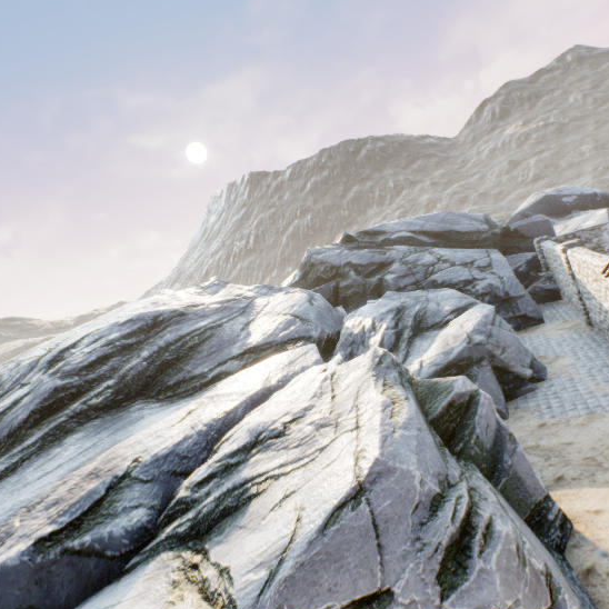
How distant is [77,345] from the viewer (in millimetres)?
13478

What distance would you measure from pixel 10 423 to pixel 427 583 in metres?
11.5

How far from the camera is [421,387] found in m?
6.74

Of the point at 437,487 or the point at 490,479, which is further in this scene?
the point at 490,479

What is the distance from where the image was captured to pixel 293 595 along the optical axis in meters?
3.34

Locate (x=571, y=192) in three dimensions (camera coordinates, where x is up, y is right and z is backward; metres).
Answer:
(8.11, 19.38, -24.84)

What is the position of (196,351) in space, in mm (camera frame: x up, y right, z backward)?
(-1662, -3865, -12957)

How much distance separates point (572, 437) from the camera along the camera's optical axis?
7.73 m

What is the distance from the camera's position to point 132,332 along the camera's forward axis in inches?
528

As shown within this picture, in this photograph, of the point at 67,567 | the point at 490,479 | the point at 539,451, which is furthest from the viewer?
the point at 539,451

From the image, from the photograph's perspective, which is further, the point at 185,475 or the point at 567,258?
the point at 567,258

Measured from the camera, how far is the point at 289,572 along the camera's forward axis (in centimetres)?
344

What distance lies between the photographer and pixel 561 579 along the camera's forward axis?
4.03 metres

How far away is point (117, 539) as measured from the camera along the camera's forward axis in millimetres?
5767

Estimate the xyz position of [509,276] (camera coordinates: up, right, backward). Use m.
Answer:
(1.32, 9.41, -16.01)

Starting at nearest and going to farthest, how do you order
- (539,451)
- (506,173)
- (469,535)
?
(469,535)
(539,451)
(506,173)

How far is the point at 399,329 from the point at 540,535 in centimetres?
762

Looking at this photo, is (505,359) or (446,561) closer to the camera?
(446,561)

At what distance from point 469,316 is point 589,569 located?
25.0 ft

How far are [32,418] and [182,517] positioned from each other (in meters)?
7.29

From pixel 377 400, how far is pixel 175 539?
3709 millimetres

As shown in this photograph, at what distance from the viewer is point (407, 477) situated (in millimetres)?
3855

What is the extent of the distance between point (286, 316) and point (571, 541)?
32.8ft
